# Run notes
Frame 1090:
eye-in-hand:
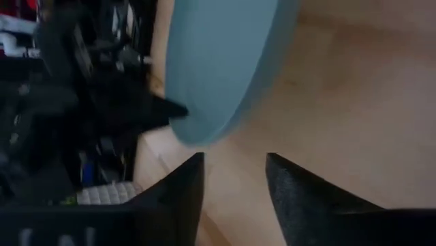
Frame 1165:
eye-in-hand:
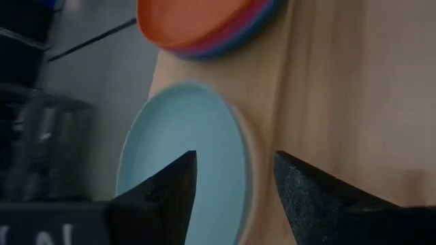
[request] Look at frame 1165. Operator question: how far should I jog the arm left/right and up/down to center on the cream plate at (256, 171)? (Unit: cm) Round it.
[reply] right 2 cm / down 4 cm
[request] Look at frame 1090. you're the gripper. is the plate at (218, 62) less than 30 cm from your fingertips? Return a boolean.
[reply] true
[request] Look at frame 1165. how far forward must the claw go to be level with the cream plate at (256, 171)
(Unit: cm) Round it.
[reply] approx. 6 cm
